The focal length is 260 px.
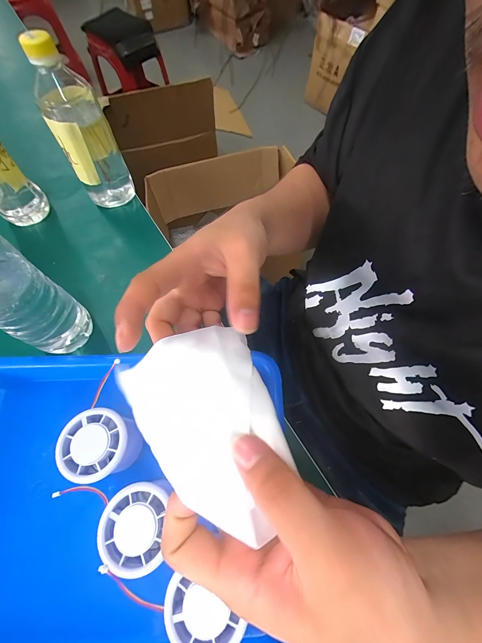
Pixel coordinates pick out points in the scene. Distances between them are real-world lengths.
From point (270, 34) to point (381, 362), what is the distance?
250.8 cm

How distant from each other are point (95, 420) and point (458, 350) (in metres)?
0.302

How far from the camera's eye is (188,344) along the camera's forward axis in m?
0.198

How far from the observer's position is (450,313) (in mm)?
203

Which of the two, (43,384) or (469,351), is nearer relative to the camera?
(469,351)

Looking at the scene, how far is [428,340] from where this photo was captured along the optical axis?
228 millimetres

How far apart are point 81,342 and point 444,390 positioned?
376 mm

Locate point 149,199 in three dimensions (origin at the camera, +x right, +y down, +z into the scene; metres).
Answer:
(-0.328, -0.439, 0.943)

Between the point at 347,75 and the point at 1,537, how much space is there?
532 mm

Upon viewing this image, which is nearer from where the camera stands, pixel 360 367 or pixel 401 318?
pixel 401 318

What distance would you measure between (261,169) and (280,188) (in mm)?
840

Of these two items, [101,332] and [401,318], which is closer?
[401,318]

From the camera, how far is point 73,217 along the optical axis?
401mm

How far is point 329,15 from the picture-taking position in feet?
4.393

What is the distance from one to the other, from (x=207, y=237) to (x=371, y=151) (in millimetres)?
166

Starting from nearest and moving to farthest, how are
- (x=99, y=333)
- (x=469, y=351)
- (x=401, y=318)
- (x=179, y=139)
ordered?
1. (x=469, y=351)
2. (x=401, y=318)
3. (x=99, y=333)
4. (x=179, y=139)

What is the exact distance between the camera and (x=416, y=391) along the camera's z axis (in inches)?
9.85

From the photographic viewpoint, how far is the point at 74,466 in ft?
0.694

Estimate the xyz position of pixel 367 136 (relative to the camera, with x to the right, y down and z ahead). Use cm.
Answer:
(11.2, -16.2, 23.1)

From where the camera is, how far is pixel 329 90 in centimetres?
151.4

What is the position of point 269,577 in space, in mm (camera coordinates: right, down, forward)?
(13, 119, 122)

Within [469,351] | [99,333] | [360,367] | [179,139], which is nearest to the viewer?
[469,351]

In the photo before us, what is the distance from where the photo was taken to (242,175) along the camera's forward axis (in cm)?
100.4
